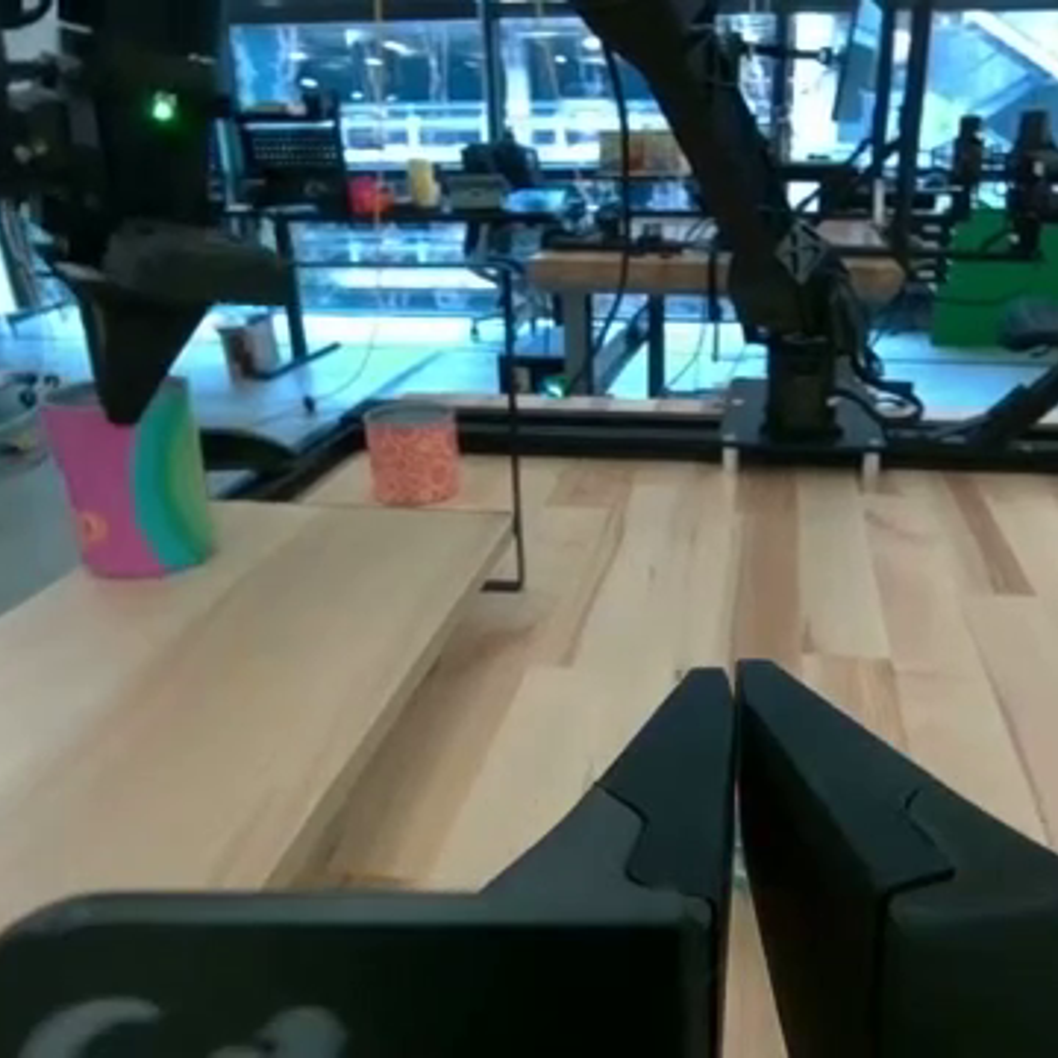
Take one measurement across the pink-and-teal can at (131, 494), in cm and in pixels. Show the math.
True span ~ 7.3 cm
Opposite edges: (118, 424), (147, 577)
Apparent span = sqrt((147 - 118)**2 + (577 - 424)**2) = 156 px
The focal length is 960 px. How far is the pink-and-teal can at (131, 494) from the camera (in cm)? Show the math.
Distance = focal length * true span / apparent span = 960 * 7.3 / 156 = 44.9 cm
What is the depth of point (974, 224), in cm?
225.3
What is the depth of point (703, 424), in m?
0.783
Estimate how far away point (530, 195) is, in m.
3.534
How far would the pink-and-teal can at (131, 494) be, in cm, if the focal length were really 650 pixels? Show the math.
Distance = focal length * true span / apparent span = 650 * 7.3 / 156 = 30.4 cm
